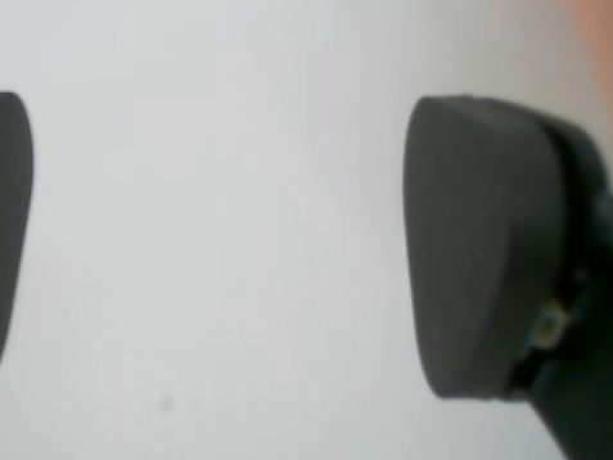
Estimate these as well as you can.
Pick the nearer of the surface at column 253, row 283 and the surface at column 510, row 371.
the surface at column 510, row 371
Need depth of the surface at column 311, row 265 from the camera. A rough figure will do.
21 cm
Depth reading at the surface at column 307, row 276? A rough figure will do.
21 cm
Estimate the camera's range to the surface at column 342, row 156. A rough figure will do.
22 cm
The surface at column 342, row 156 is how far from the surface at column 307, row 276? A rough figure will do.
4 cm
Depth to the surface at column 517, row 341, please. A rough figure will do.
9 cm
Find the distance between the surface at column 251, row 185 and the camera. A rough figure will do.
22 cm
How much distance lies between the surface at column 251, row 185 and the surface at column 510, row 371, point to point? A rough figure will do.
14 cm
